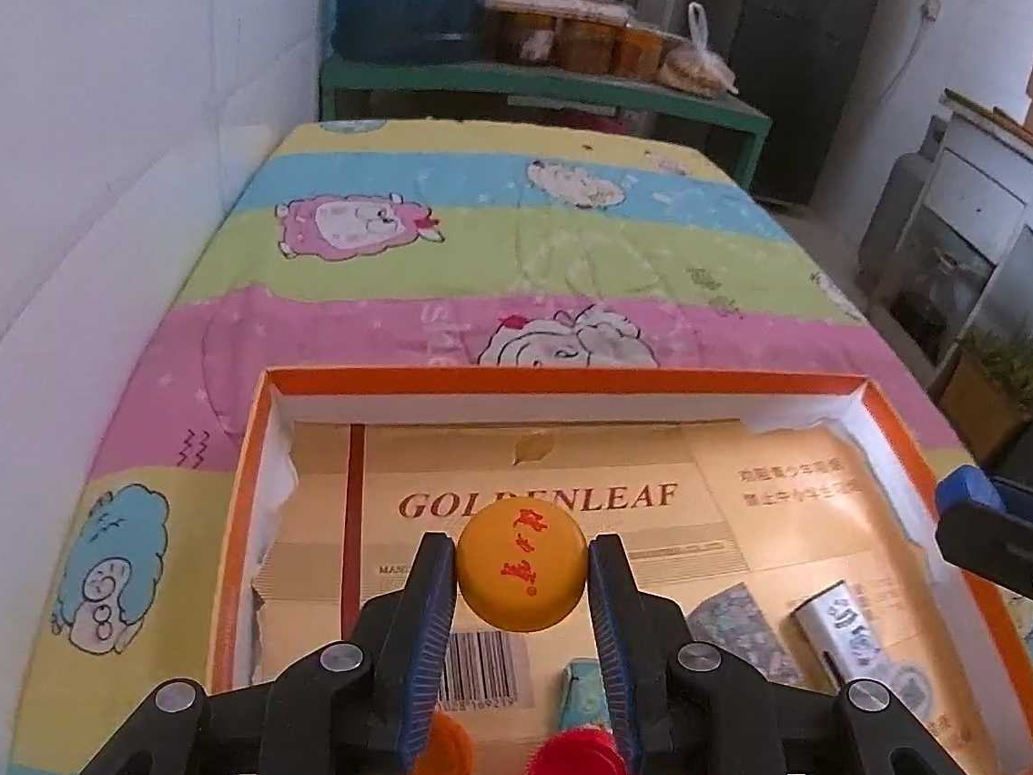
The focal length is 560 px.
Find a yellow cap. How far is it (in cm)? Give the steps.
Pixel: (523, 551)
Opposite edges: (521, 497), (521, 631)
Span in pixels = 631 − 497 = 134 px
Physical span ≈ 3.0 cm
Depth = focal length × physical span / span in pixels = 560 × 3.0 / 134 = 12.5 cm
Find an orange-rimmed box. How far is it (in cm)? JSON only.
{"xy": [765, 407], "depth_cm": 26.7}
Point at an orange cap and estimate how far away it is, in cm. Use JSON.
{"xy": [442, 773], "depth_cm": 13.1}
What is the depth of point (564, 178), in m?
0.485
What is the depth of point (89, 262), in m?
0.198
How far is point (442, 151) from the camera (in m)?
0.499
